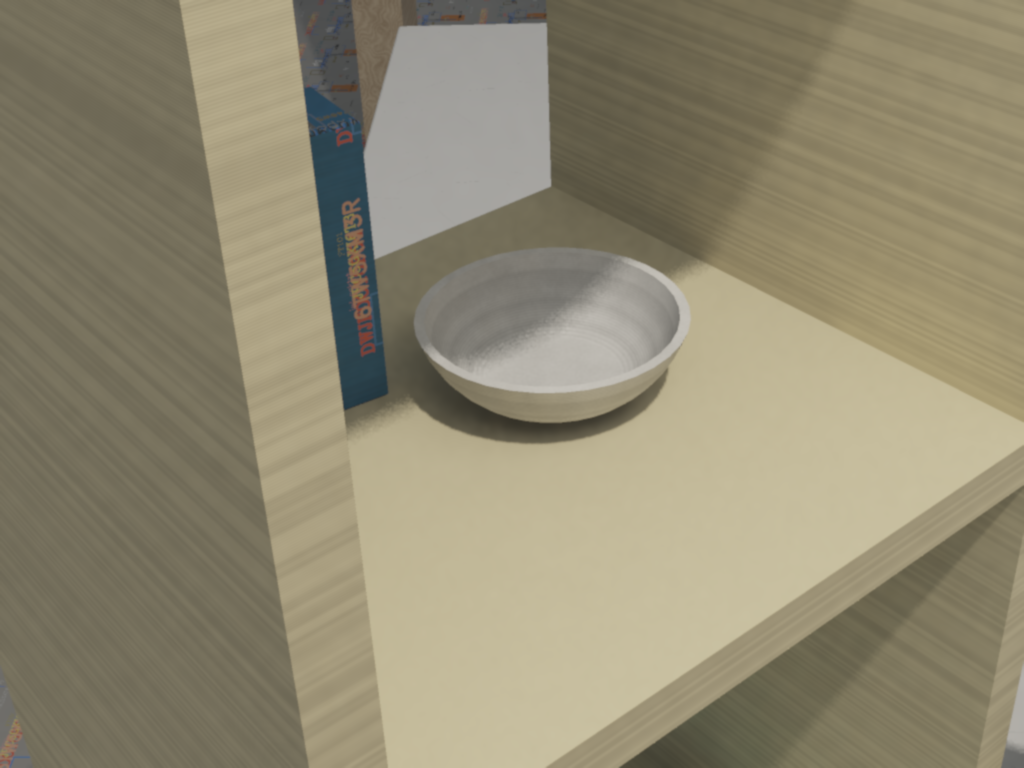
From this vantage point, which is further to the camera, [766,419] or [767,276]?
[767,276]

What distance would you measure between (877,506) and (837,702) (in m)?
0.170

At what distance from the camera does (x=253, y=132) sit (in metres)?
0.205

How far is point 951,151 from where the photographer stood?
1.323ft

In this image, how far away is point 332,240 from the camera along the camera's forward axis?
406 millimetres

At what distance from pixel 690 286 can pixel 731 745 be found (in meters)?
0.217

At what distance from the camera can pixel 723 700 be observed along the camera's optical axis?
0.598 meters

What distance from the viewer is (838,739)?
0.547 meters

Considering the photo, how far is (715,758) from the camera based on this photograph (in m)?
0.620

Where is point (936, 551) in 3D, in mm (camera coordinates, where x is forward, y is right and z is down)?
(468, 134, 53)

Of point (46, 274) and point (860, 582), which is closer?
point (46, 274)

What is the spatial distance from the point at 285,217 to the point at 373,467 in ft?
0.672

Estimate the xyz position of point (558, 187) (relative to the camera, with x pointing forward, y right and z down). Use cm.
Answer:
(55.1, 1.7, -7.3)

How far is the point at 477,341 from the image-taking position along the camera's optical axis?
45.2cm

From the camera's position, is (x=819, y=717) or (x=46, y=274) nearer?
(x=46, y=274)

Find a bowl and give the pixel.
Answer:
(552, 331)

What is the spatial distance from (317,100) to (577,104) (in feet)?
0.464

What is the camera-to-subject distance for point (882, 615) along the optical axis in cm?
50.1
